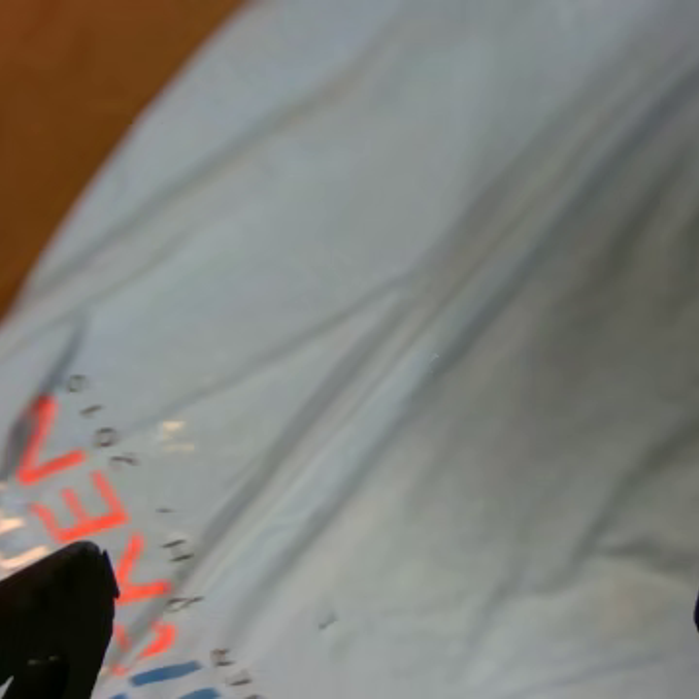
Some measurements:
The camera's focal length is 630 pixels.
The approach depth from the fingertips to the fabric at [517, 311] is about seventeen centimetres.
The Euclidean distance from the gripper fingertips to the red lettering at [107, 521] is thirty-one centimetres.
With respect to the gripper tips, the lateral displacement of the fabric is four centimetres to the right.
